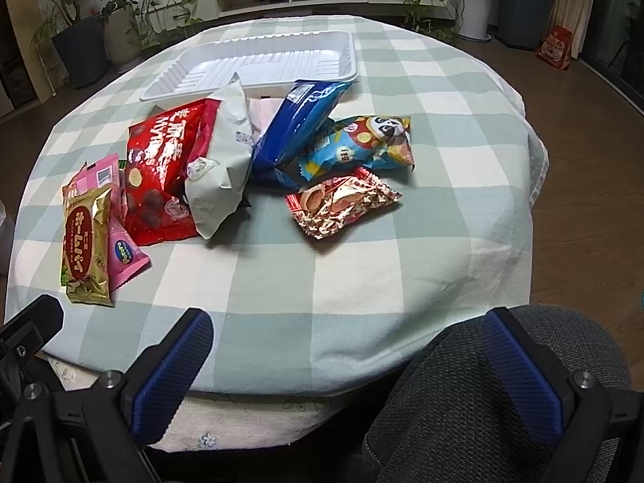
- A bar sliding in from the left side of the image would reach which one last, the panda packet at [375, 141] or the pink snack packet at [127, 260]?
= the panda packet
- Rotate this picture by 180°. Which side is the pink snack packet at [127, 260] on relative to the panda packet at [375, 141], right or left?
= right
